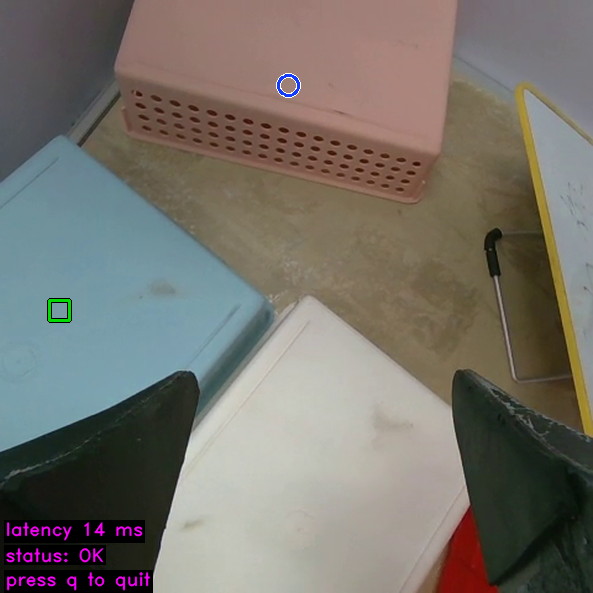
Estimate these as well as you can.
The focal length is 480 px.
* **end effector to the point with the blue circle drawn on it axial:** 30.9 cm
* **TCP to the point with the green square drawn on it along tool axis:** 12.6 cm
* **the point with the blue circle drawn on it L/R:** Left
